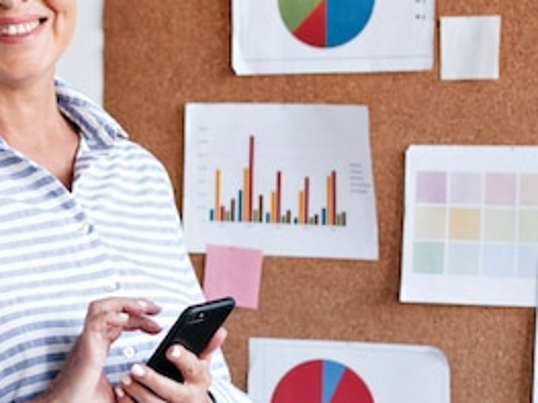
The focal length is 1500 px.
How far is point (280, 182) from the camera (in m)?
2.21
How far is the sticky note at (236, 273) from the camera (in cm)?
223.4
